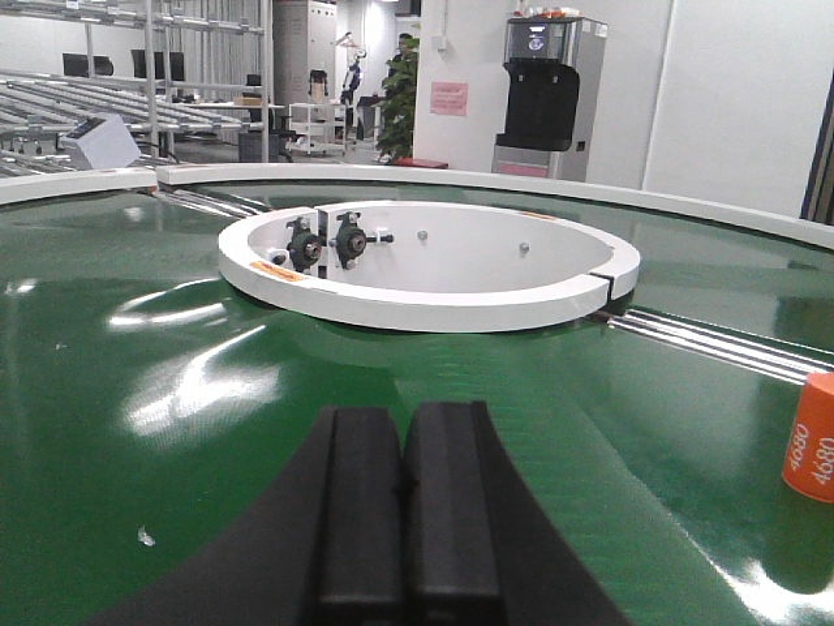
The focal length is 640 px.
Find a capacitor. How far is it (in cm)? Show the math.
Position in the image: (811, 437)
Opposite edges: (808, 376), (808, 497)
Size in pixels = 497 − 376 = 121 px
True size ≈ 8.2 cm
Distance = focal length × true size / size in pixels = 640 × 8.2 / 121 = 43.4 cm
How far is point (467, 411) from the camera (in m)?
0.109
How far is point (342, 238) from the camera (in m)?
1.112
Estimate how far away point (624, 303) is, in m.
0.821
